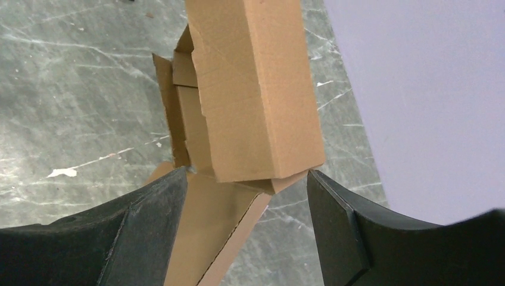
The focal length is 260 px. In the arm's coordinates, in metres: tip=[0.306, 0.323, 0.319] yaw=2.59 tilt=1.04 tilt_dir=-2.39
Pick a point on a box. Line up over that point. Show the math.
Box: pixel (236, 81)
Going straight down, the gripper lands at: (213, 172)
Gap right in the picture: about 0.009 m
Gap up in the picture: about 0.071 m
Picture right, in the arm's axes = (cos(yaw), sin(yaw)) = (cos(2.59), sin(2.59)) = (-0.852, 0.524)
Picture up, in the arm's axes = (-sin(yaw), cos(yaw)) = (-0.524, -0.852)
Move = gap right * picture right + gap up * picture up = 0.009 * (-0.852, 0.524) + 0.071 * (-0.524, -0.852) = (-0.045, -0.056) m
Target = tip + move = (0.306, 0.323) + (-0.045, -0.056) = (0.261, 0.267) m
Distance to move = sqrt((-0.045)^2 + (-0.056)^2) = 0.072 m
Lined up to begin with (within 0.02 m)? 0.072 >= 0.02, so no
